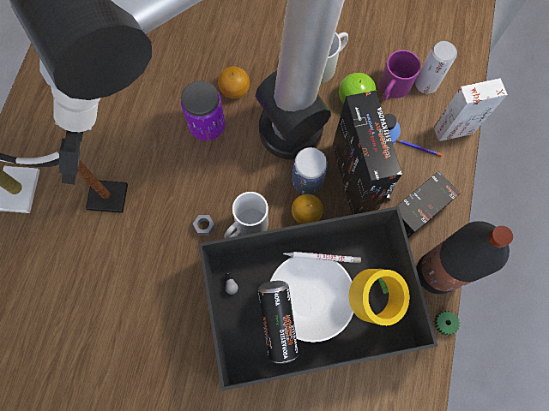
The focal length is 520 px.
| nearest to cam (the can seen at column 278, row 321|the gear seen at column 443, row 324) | can |
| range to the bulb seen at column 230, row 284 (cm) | 101.5 |
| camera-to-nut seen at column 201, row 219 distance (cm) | 106.9 |
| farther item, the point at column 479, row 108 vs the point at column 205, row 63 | point at column 205, row 63 |
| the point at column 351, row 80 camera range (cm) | 110.6 |
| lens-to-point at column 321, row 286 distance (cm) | 100.8 |
